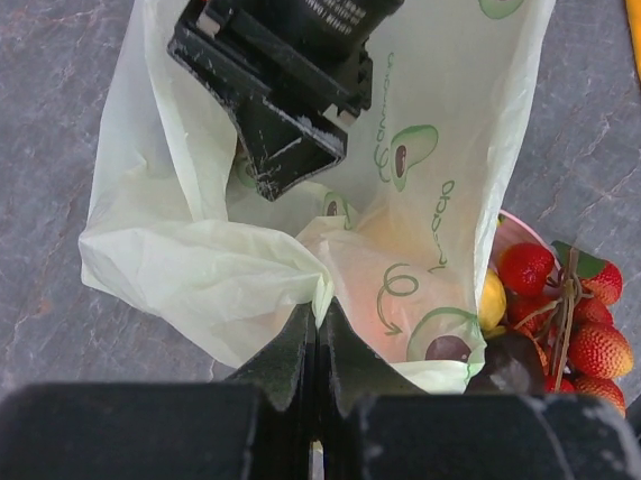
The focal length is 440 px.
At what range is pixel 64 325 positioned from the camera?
1.343 feet

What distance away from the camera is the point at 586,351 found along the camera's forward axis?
0.290 m

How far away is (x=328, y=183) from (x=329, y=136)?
14.2 centimetres

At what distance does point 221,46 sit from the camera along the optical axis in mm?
199

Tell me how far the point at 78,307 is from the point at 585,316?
1.413 ft

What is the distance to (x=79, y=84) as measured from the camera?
0.425 meters

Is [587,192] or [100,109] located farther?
[100,109]

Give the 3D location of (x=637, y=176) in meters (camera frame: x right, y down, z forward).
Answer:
(0.280, -0.056, 0.384)

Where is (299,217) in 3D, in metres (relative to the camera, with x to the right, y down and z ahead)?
(-0.018, -0.019, 0.371)

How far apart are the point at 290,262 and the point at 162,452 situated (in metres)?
0.136

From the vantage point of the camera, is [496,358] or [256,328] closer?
[256,328]

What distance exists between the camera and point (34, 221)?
1.373 ft

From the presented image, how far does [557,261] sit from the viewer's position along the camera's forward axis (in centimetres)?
31.7

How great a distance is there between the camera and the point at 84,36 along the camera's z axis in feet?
1.405

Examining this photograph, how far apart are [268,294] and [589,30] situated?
1.345 feet

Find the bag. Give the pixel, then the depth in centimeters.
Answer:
(217,261), 16.9 centimeters

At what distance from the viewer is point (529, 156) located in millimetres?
391

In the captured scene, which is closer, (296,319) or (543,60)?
(296,319)
